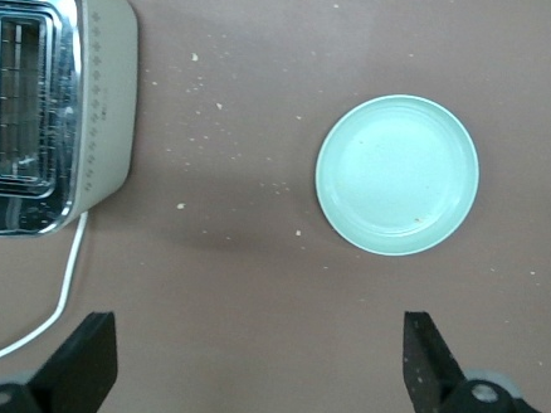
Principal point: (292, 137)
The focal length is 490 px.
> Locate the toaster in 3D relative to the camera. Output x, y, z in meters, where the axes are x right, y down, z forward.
(-0.245, -0.078, 0.432)
